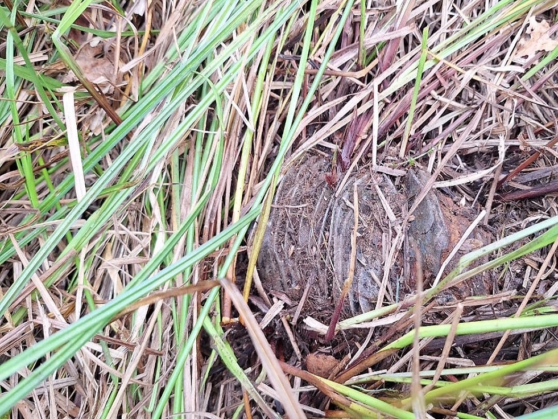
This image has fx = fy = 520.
**Question:** the rusty metal object, width
**Answer:** Roughly 77 mm.

**Question:** Does a 71 mm opening suffice to grasp the dried leaf at pixel (93, 65) across its width?
**Answer:** yes

**Question:** Give me the depth of the dried leaf at pixel (93, 65).
**Answer:** 314 mm.

